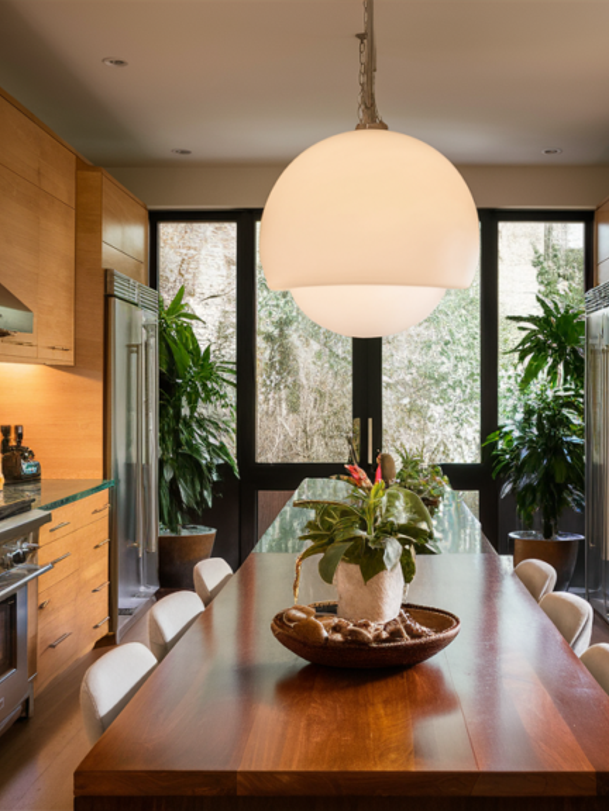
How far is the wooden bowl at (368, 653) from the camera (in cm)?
166.1
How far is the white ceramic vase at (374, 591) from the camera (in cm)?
180.0
